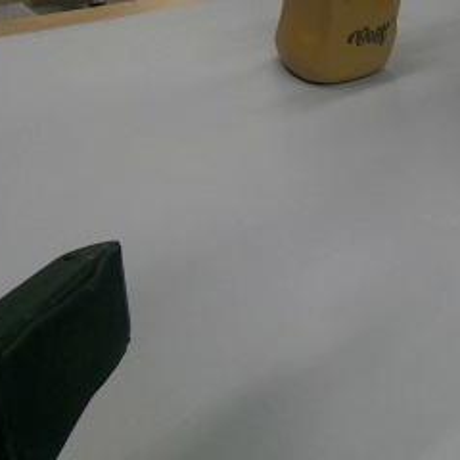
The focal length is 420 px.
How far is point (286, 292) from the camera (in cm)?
16.8
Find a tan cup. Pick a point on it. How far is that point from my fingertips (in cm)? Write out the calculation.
Where the fingertips would meet: pixel (321, 257), depth: about 11.4 cm
Tan cup: pixel (334, 39), depth: about 26.3 cm
Forward = object depth - fingertip depth = 26.3 - 11.4 = 14.9 cm
Right of the fingertips: about 2.1 cm
Down from the fingertips: about -12.9 cm
Straight-line distance = sqrt(forward^2 + right^2 + down^2) = sqrt(14.9^2 + 2.1^2 + (-12.9)^2) = 19.8 cm
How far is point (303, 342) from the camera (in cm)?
15.3
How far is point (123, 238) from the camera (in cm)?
18.3
